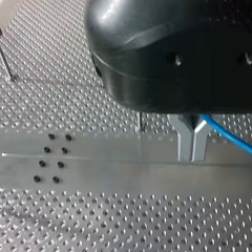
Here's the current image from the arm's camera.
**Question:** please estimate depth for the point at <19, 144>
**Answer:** 59.4 centimetres.

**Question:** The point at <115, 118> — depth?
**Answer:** 62.6 centimetres.

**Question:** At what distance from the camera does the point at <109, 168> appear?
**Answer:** 54.9 centimetres.

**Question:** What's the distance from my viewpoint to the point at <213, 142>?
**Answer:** 57.4 centimetres.

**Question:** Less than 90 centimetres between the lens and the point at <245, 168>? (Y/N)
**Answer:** Y.

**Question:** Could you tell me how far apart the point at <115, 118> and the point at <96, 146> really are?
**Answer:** 7.5 centimetres.

